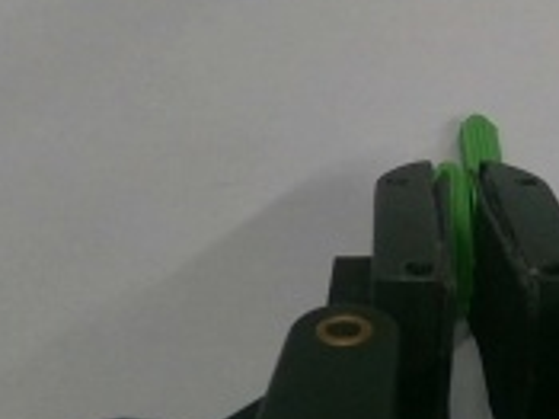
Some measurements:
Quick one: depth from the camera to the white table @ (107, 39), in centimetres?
About 12.9 centimetres.
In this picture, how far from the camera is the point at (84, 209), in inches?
4.6 inches, roughly.
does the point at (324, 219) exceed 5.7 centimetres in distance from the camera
Yes.
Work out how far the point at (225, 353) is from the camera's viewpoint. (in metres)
It's about 0.108 metres away.
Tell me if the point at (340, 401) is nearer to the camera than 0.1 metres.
Yes.
